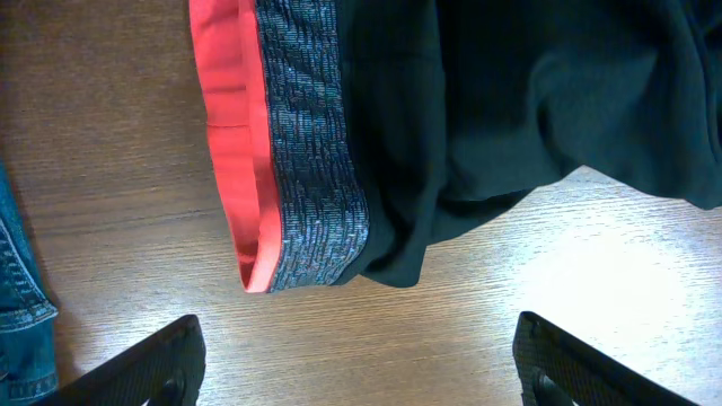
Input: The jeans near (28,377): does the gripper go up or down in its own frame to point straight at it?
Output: Down
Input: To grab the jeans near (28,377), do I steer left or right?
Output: Left
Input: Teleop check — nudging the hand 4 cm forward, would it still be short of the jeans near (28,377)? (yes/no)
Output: Yes
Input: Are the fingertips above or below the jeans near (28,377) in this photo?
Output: Above
